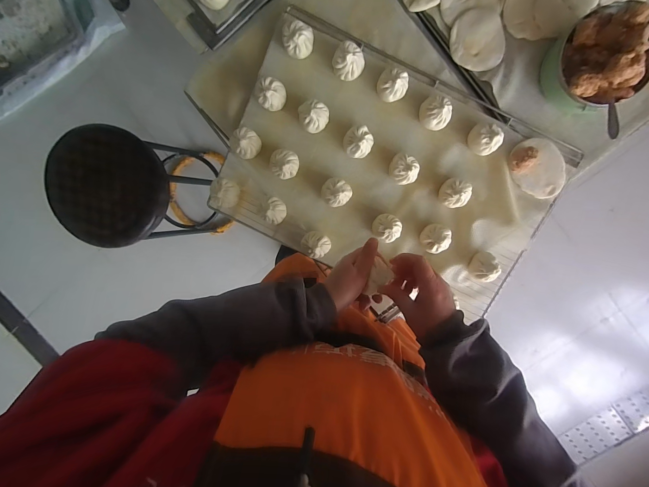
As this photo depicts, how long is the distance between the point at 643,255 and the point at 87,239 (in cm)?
216.4

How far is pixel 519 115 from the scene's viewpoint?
0.517 m

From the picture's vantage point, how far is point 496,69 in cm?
50.7

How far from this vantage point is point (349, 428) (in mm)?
201

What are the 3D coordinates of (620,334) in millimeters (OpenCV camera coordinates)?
(1429, 439, 1368)

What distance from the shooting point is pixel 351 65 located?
47.8cm

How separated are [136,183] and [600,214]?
186.4cm

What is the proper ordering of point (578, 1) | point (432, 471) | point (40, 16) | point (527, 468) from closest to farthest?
point (432, 471) < point (527, 468) < point (578, 1) < point (40, 16)

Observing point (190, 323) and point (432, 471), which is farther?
point (190, 323)

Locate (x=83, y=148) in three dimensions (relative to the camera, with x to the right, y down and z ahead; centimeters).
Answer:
(-64.4, -25.2, 75.7)

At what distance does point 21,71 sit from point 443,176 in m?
1.964

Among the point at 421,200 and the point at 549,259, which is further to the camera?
the point at 549,259

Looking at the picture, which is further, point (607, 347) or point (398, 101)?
point (607, 347)

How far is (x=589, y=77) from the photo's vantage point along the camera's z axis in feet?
1.436

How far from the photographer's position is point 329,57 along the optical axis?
0.504 metres

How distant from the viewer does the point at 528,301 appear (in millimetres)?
1390

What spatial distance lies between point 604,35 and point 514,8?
14.5 cm

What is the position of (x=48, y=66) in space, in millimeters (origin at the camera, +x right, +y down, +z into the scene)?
(-1264, -810, 1301)

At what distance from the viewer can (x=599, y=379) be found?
4.570 feet

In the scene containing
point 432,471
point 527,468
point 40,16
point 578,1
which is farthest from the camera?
point 40,16

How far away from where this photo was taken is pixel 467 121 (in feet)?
1.654

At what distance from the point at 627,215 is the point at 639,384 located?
84.1cm

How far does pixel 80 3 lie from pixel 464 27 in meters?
1.663
